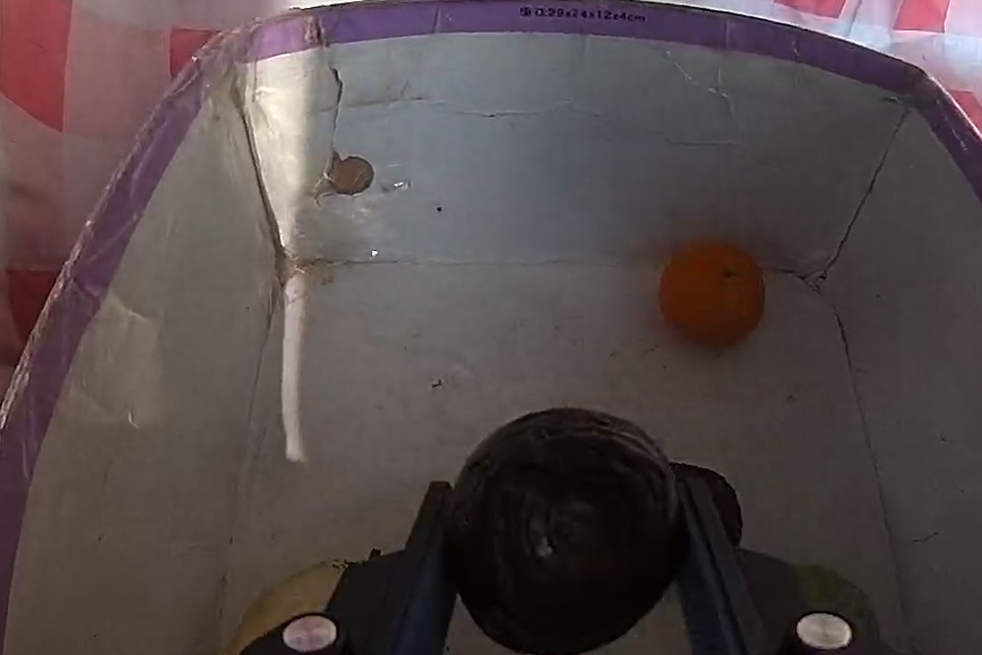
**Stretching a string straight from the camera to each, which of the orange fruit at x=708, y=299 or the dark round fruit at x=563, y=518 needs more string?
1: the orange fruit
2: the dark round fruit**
1: the orange fruit

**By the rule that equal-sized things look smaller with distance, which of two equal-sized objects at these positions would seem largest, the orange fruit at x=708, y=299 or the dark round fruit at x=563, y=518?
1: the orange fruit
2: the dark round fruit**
2: the dark round fruit

